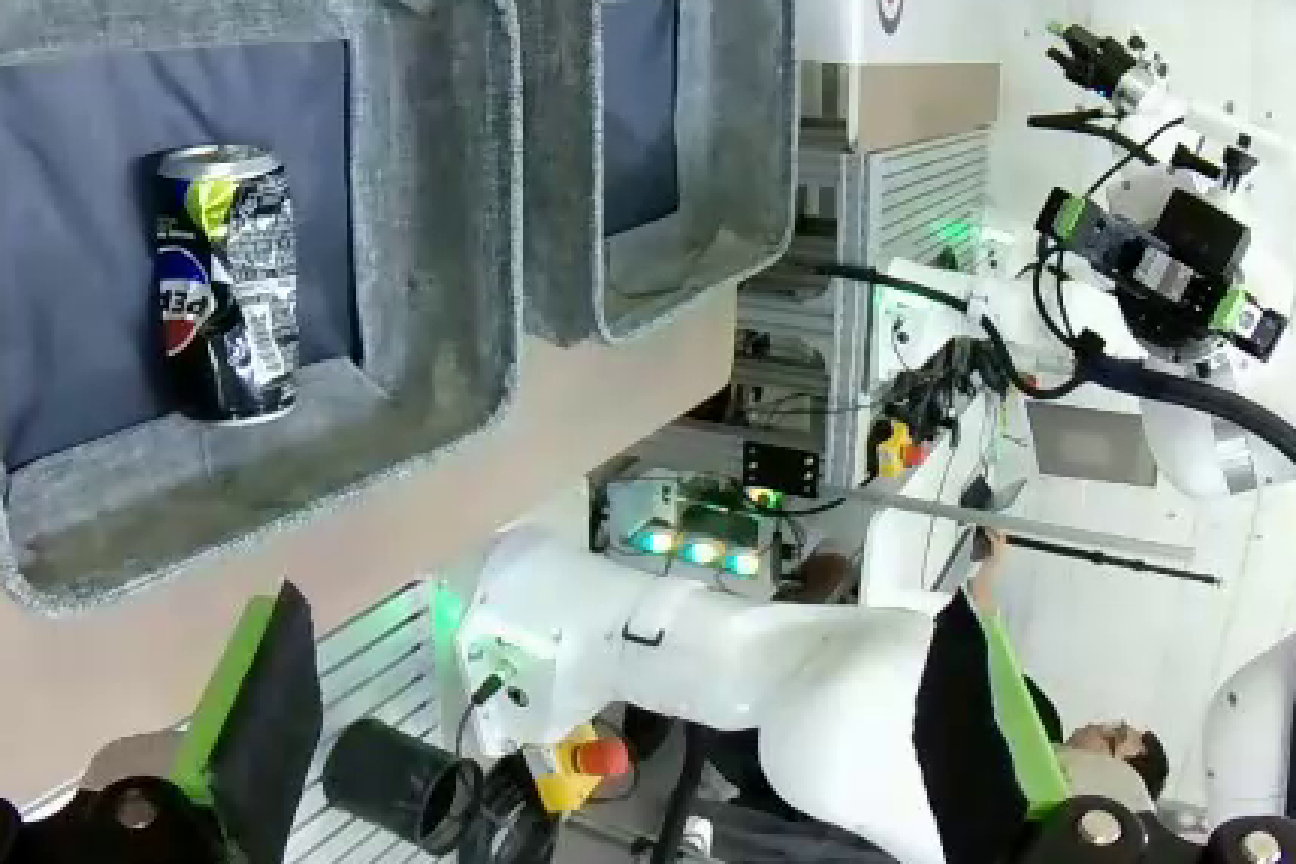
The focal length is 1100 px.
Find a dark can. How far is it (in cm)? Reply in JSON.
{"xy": [225, 209], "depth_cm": 42.3}
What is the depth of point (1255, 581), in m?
2.748
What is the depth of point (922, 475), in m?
2.135
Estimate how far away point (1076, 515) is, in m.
3.074
